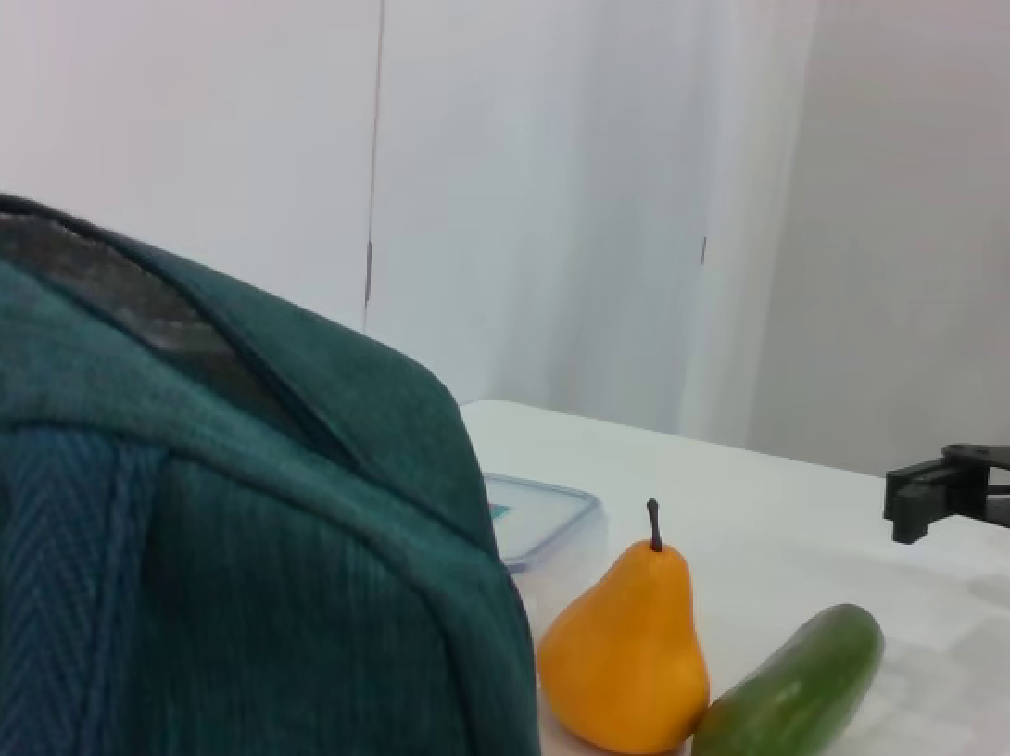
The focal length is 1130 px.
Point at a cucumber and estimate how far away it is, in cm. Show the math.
Pixel: (762, 736)
Endpoints: (758, 669), (826, 747)
Size in the image = √((826 − 758)² + (747 − 669)²) = 103 px
Physical size ≈ 3.7 cm
Depth = focal length × physical size / size in the image = 1130 × 3.7 / 103 = 40.6 cm
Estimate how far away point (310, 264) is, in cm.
75.8
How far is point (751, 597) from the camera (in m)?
0.598
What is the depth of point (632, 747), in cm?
41.2
